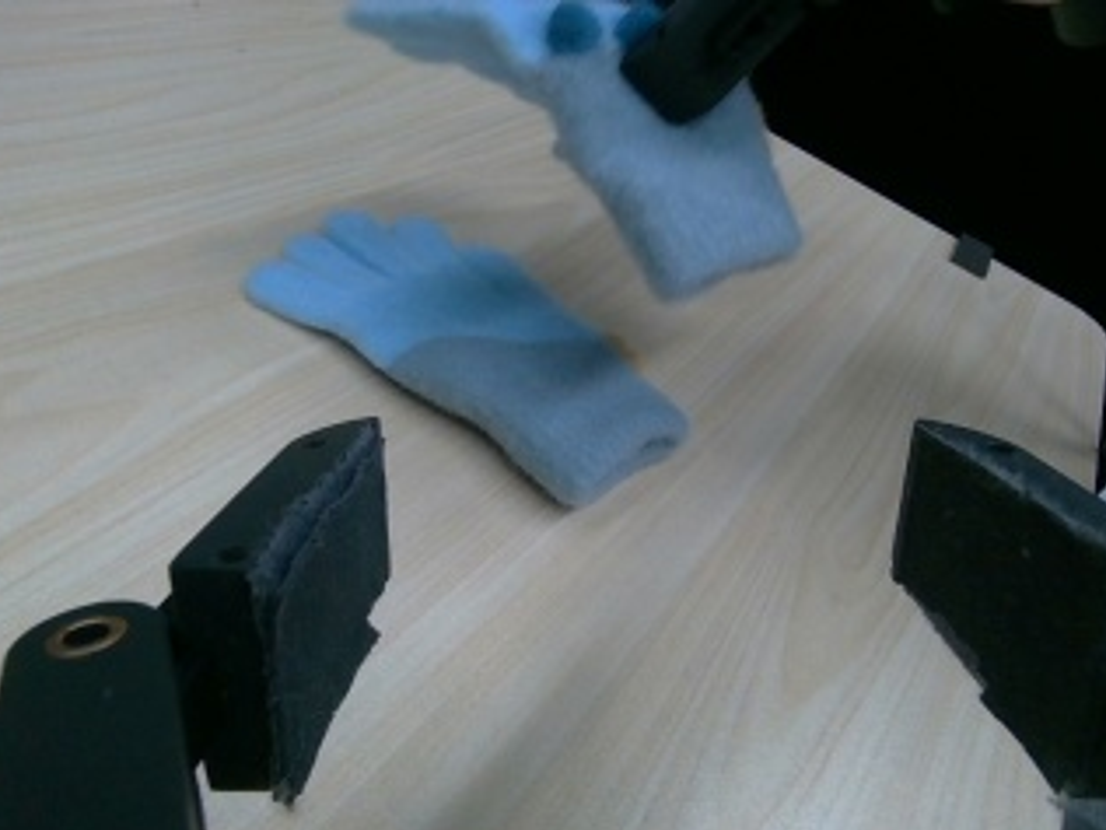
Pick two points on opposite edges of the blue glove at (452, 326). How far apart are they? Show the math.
True span ≈ 13.3 cm
Opposite edges: (311, 234), (658, 460)
Span in the image = √((658 − 311)² + (460 − 234)²) = 414 px
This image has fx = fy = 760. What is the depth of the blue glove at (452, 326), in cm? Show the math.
Depth = focal length × true span ÷ span in the image = 760 × 13.3 ÷ 414 = 24.4 cm
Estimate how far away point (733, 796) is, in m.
0.161
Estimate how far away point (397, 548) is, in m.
0.180
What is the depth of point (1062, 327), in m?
0.397
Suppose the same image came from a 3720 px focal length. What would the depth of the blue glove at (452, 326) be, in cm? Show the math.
Depth = focal length × true span ÷ span in the image = 3720 × 13.3 ÷ 414 = 119.5 cm
